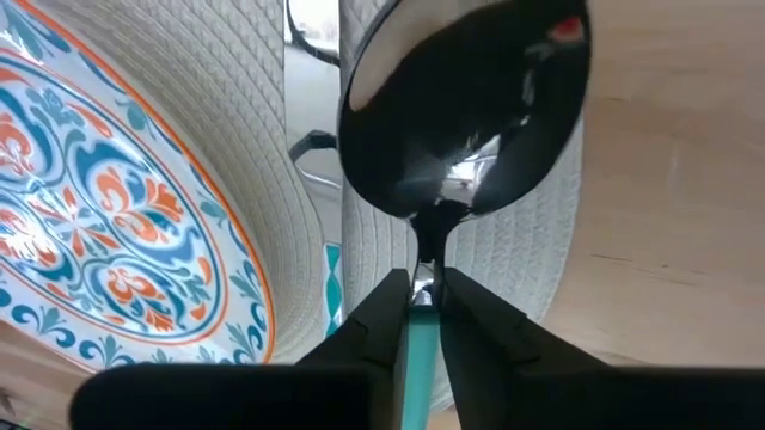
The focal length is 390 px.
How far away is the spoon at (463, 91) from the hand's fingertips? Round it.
0.05 m
